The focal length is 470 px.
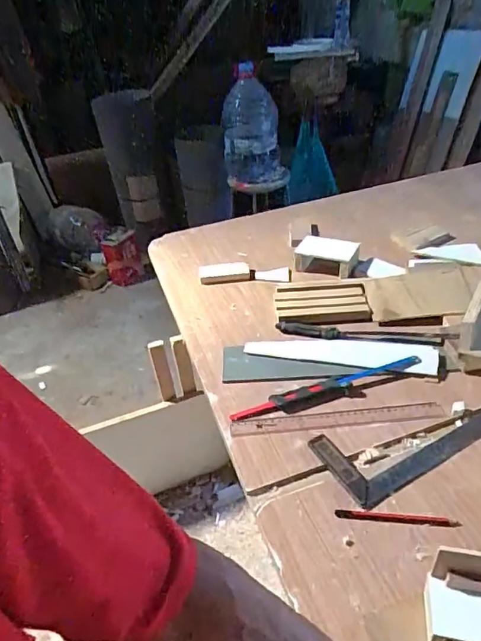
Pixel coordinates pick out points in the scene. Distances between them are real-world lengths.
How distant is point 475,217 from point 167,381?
940mm

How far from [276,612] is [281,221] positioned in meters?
1.037

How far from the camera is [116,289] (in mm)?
2502

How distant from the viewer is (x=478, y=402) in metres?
0.688

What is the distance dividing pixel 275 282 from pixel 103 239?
5.724 ft

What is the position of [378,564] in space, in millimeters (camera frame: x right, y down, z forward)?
(152, 268, 518)

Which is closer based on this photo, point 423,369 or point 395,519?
point 395,519

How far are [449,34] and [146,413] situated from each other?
2193 millimetres

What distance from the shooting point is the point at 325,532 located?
1.810 feet

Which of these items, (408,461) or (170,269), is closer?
(408,461)

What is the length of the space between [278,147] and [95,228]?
1.080m

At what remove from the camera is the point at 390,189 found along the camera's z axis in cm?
140.0

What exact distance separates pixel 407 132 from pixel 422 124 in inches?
6.50

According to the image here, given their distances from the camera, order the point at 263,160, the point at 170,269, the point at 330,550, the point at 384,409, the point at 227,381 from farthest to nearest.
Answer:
the point at 263,160 → the point at 170,269 → the point at 227,381 → the point at 384,409 → the point at 330,550

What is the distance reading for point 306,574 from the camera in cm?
51.4

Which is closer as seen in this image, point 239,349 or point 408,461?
point 408,461

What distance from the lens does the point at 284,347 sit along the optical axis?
0.816m

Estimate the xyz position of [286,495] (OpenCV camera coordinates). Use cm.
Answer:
(5.8, 22.2, 59.7)

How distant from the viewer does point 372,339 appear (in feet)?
2.672

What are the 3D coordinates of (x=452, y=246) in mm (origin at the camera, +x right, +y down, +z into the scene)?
(472, -164, 1048)

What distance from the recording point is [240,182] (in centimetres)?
240.3

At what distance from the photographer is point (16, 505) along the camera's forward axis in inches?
8.45

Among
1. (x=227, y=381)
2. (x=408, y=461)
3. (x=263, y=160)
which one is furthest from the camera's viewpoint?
(x=263, y=160)
